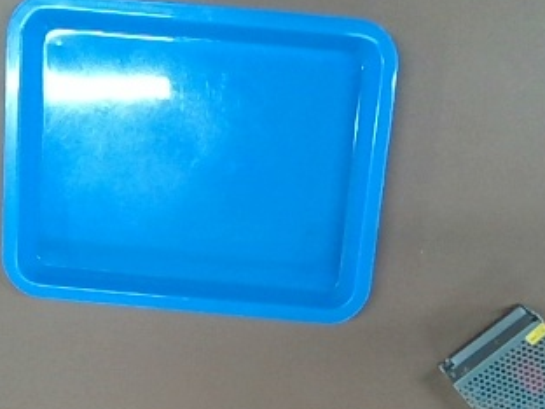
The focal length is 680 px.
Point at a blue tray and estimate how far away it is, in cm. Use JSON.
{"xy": [194, 149], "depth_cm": 61.6}
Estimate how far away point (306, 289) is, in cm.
63.7
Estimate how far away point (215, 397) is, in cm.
66.5
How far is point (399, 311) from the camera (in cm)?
64.7
